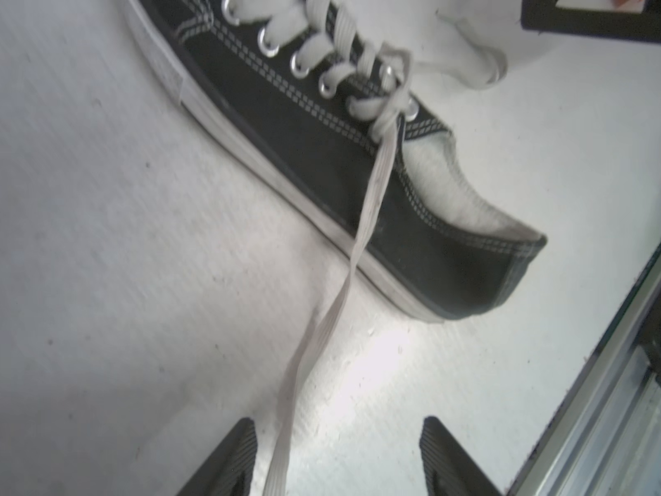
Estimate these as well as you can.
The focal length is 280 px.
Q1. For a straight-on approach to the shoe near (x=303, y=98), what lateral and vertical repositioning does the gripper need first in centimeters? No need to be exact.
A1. I'd say 1 centimetre left and 9 centimetres up.

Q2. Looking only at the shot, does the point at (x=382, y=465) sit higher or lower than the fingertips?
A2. In the shot, the point at (x=382, y=465) appears lower than the fingertips.

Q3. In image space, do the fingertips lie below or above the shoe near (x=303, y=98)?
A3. In the picture, the fingertips are below the shoe near (x=303, y=98).

